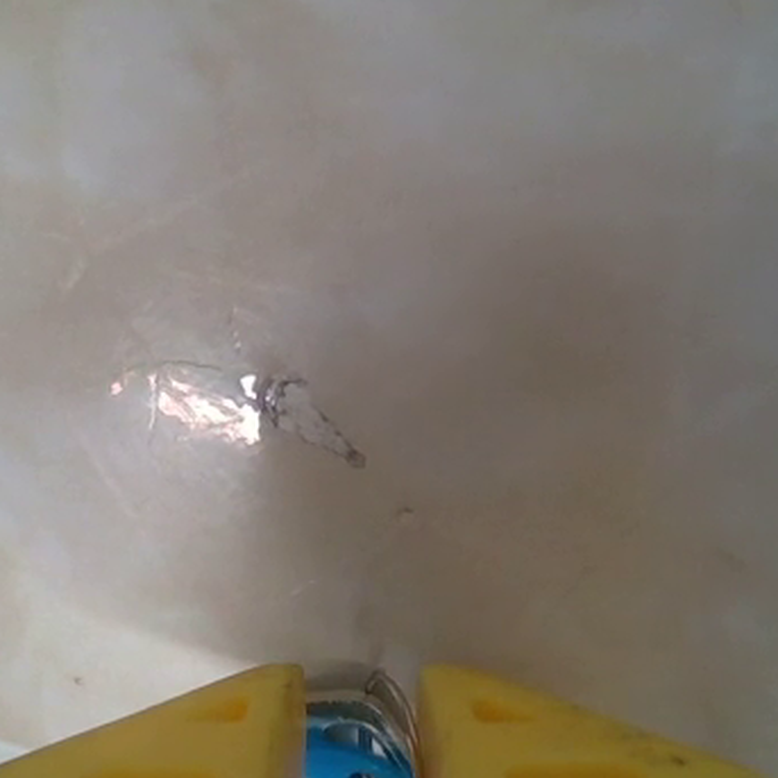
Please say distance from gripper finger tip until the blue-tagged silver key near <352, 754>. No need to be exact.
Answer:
1 cm
